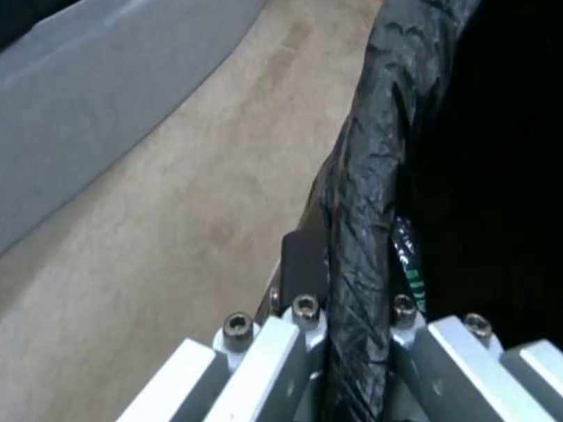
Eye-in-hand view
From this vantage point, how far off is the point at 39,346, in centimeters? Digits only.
44.0

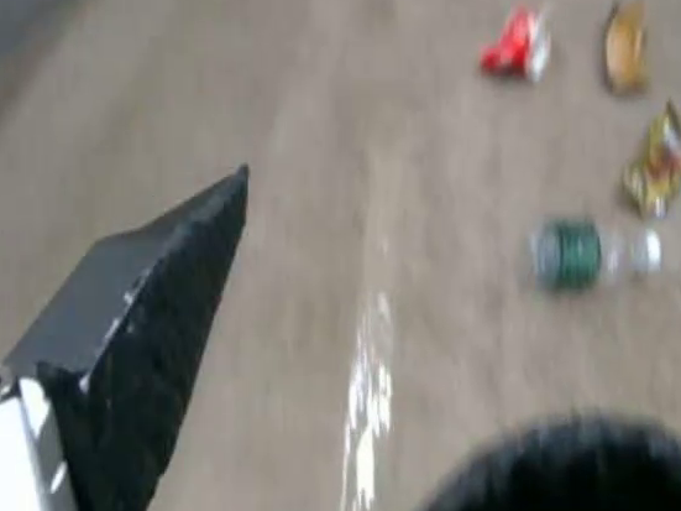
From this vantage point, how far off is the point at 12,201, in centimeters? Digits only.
71.4

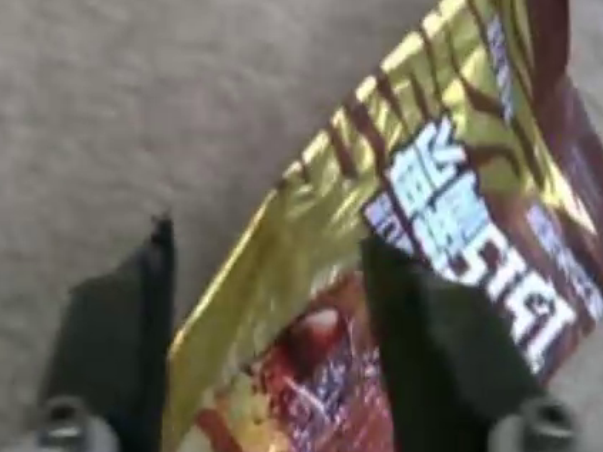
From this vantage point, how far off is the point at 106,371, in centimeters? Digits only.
9.1

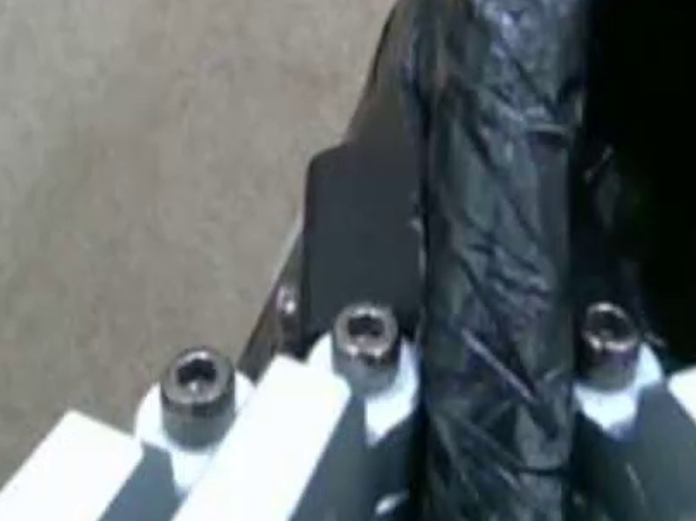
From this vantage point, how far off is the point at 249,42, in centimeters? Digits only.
57.5

